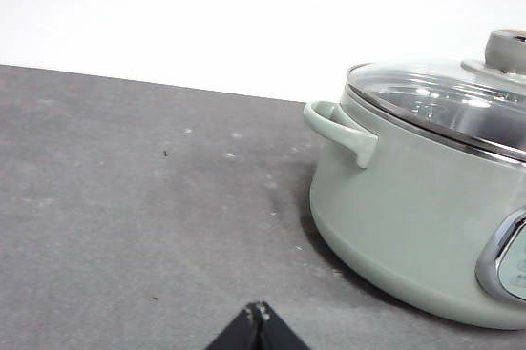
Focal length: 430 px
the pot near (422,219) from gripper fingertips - 191mm
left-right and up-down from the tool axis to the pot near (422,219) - 109mm right, 23mm down
